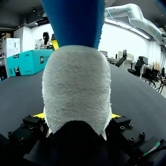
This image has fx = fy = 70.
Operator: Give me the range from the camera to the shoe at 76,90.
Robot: about 0.05 m
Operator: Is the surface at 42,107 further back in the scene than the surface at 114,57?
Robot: no
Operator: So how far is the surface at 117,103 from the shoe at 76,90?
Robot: about 0.17 m
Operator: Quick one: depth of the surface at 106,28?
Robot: about 2.60 m
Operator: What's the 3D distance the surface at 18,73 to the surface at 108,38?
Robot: about 3.56 m
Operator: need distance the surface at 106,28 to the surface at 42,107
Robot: about 3.78 m
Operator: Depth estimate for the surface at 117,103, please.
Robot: about 0.18 m
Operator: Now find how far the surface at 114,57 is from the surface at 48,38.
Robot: about 2.89 m
